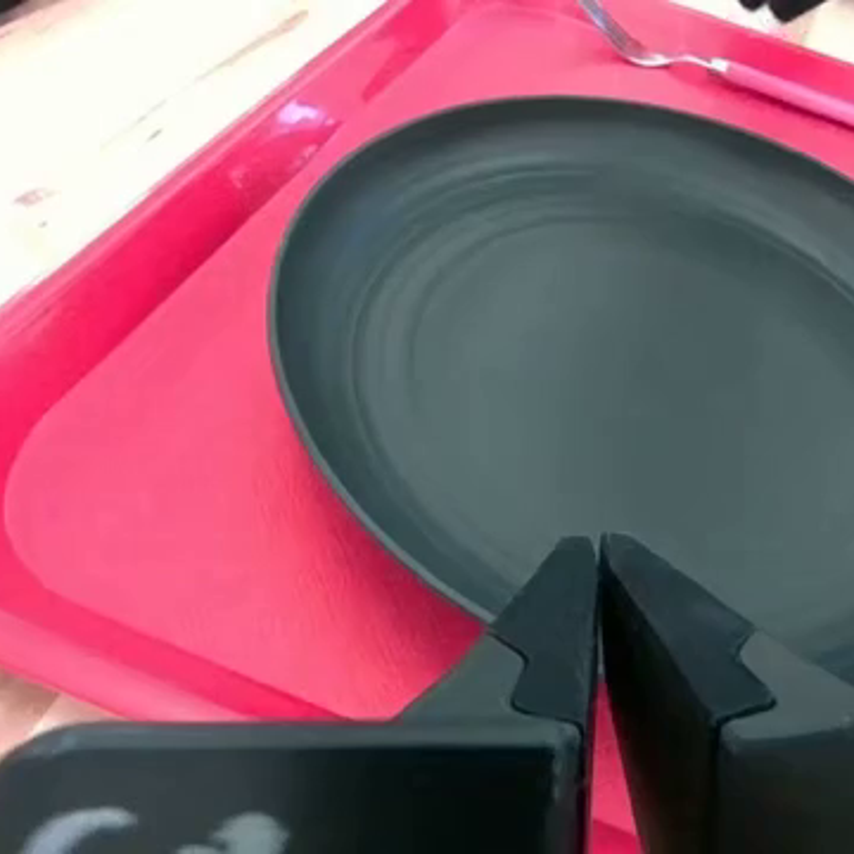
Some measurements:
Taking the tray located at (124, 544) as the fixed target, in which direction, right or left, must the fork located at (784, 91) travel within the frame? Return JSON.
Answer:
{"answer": "left"}
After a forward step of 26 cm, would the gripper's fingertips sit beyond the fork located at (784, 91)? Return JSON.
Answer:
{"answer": false}
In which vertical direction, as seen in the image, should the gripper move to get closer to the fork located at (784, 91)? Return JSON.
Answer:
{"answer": "up"}
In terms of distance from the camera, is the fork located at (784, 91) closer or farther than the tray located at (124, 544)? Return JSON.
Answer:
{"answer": "farther"}
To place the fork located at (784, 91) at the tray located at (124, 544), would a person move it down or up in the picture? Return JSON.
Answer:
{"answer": "down"}
